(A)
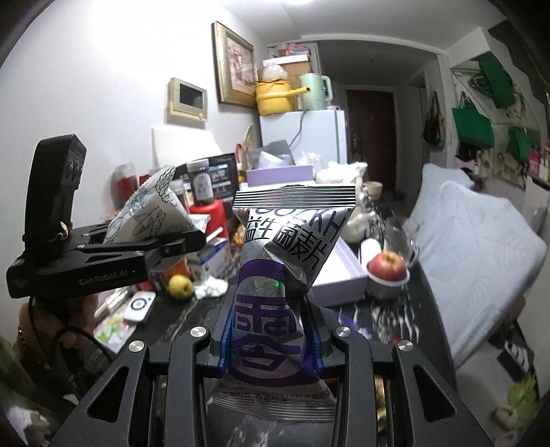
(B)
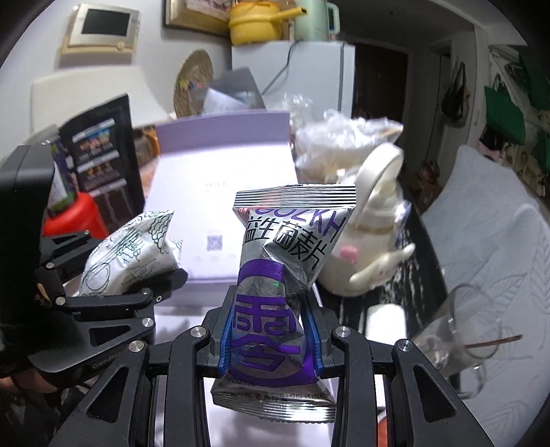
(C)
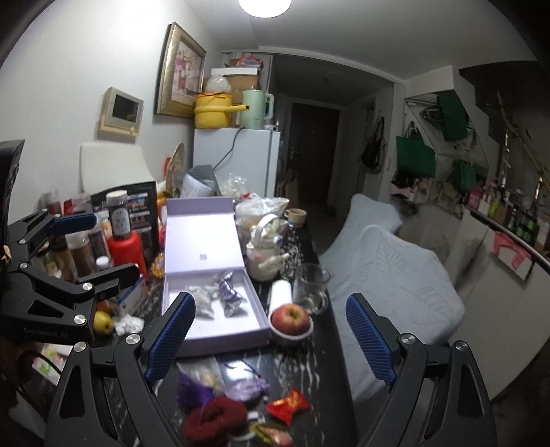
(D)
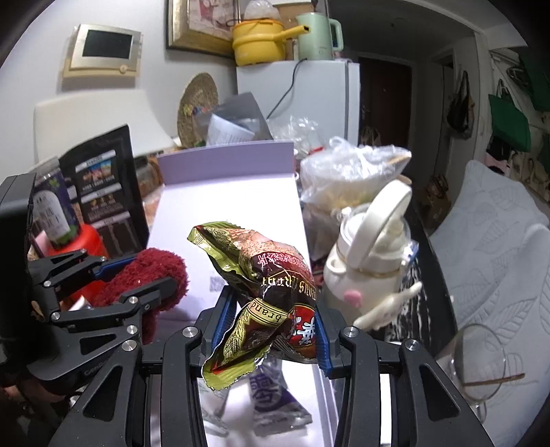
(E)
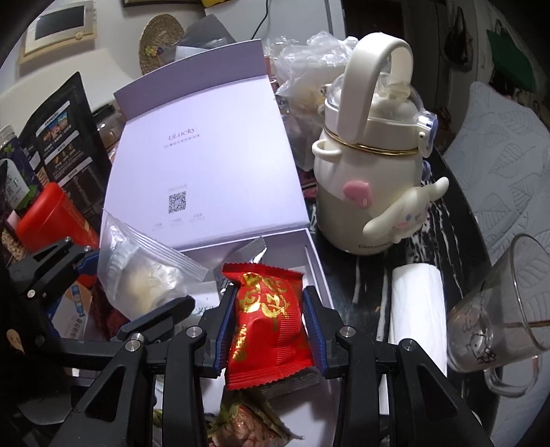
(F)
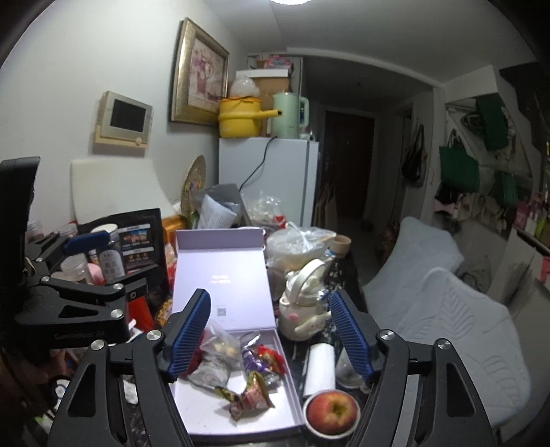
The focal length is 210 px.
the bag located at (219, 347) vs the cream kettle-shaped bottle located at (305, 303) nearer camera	The bag.
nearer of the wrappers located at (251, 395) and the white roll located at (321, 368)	The wrappers.
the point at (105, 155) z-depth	17 inches.
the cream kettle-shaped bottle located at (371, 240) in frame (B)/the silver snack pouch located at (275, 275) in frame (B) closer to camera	The silver snack pouch.
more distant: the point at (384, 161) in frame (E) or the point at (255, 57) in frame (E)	The point at (255, 57) in frame (E).
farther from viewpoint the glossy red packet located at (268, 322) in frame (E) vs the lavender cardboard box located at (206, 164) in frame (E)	The lavender cardboard box.
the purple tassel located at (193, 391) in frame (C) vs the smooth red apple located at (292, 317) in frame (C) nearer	The purple tassel.
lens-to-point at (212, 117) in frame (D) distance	17 inches.
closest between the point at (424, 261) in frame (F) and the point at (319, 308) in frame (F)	The point at (319, 308) in frame (F).
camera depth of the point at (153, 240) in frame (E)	5 inches.
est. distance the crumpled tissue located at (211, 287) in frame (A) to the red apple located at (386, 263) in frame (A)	14 inches.
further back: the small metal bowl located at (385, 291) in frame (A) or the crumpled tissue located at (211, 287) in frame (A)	The crumpled tissue.
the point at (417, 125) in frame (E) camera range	4 inches.
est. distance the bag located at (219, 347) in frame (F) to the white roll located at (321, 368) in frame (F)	8 inches.
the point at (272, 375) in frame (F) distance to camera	13 inches.
